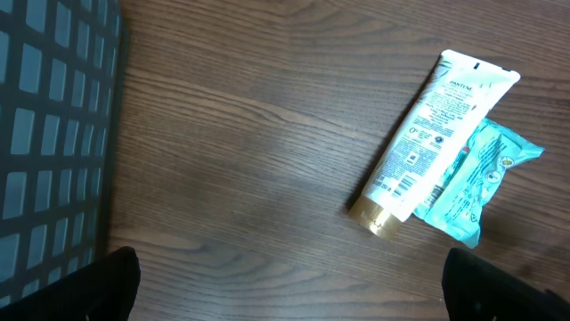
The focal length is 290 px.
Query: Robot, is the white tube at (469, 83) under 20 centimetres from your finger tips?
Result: No
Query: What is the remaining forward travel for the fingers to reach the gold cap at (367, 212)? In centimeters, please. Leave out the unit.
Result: 15.8
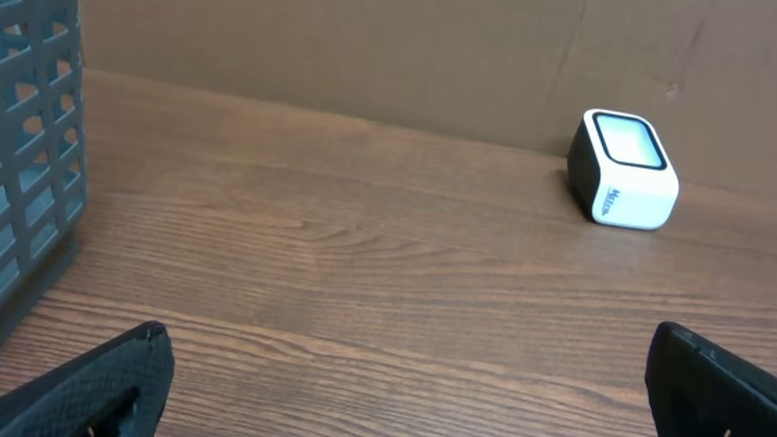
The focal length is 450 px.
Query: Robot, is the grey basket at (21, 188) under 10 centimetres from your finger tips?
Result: No
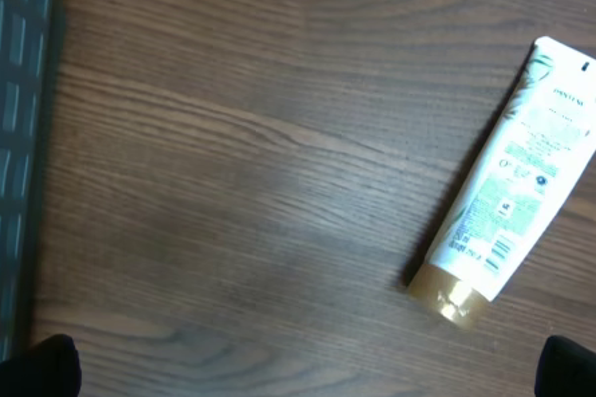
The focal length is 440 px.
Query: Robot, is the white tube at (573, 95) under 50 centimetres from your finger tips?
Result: Yes
